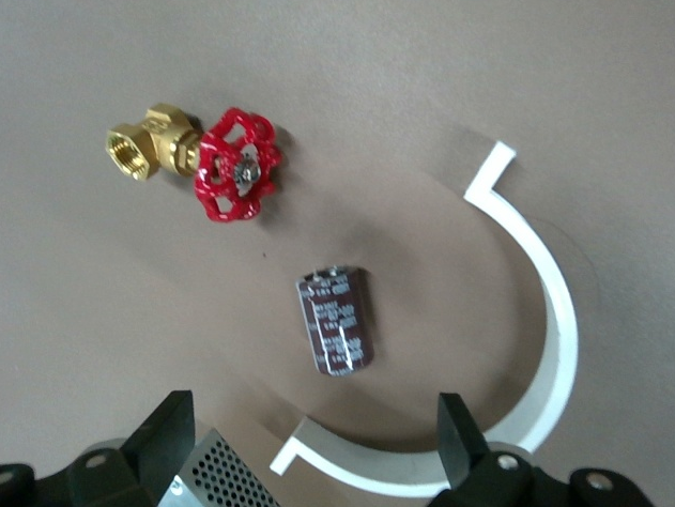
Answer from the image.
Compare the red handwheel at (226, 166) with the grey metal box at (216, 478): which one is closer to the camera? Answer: red handwheel
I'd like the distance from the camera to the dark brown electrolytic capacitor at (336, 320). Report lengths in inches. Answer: 7.5
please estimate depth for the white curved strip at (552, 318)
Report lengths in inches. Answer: 7.0
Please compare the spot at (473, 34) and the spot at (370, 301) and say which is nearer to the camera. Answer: spot at (473, 34)
